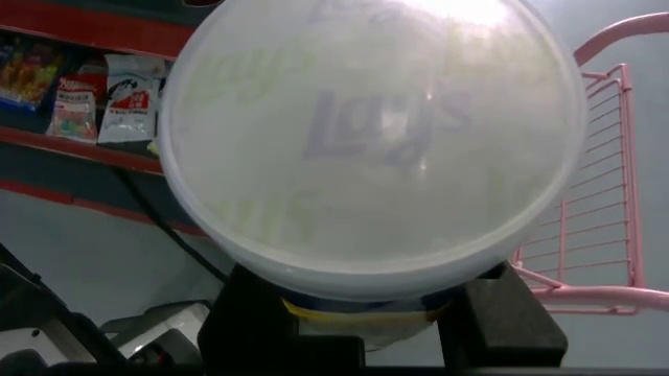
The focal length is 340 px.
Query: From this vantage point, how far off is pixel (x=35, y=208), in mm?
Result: 1240 millimeters
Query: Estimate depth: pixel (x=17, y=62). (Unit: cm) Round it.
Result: 86 centimeters
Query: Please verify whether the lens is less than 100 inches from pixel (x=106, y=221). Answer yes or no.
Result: Yes
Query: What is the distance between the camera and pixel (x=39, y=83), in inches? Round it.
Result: 33 inches
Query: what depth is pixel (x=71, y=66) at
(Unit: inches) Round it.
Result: 34 inches
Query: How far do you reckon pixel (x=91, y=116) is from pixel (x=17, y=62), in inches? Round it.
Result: 11 inches
